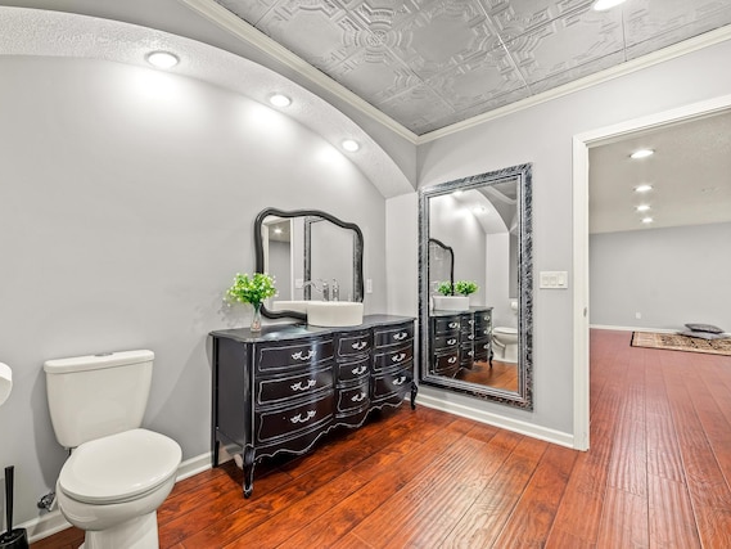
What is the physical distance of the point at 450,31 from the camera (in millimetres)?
1997

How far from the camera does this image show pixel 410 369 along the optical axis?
306 centimetres

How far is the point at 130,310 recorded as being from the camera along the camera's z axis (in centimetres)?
179

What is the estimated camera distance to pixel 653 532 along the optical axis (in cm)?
164

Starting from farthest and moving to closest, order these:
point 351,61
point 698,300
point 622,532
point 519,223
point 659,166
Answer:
1. point 698,300
2. point 659,166
3. point 519,223
4. point 351,61
5. point 622,532

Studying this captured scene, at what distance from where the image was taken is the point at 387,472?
2.09 m

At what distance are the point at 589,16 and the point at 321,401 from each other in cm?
269

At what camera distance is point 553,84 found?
2.54 meters

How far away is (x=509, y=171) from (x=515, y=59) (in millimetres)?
806

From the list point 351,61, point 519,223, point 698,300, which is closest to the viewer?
point 351,61

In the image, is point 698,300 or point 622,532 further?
point 698,300

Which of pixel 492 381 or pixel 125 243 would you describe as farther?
pixel 492 381

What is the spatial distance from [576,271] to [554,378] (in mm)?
794

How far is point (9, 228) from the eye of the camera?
4.77 ft

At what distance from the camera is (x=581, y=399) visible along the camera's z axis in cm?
245

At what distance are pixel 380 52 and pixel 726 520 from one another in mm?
3119

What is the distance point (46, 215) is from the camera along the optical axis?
61.0 inches

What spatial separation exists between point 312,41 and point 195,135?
93 centimetres

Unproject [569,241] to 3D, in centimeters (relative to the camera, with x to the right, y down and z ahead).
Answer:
(145, -24, 249)

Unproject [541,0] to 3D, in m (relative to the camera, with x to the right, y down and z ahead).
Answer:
(0.89, -1.40, 1.79)

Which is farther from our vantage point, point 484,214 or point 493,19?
point 484,214

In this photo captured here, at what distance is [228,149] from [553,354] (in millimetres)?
2711

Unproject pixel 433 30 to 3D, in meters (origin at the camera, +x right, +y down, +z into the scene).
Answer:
(0.39, -1.41, 1.99)
